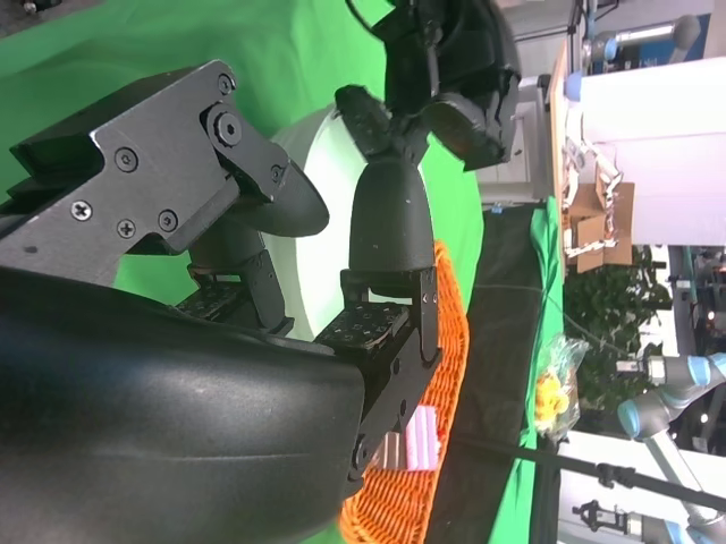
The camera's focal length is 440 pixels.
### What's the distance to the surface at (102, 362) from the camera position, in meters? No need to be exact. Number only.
0.06

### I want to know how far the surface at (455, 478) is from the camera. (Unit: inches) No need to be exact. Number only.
34

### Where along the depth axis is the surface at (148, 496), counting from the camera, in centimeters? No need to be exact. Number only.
6

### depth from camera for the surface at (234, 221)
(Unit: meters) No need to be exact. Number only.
0.15

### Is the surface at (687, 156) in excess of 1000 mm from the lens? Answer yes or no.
Yes.

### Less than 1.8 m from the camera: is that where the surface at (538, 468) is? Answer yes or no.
Yes.

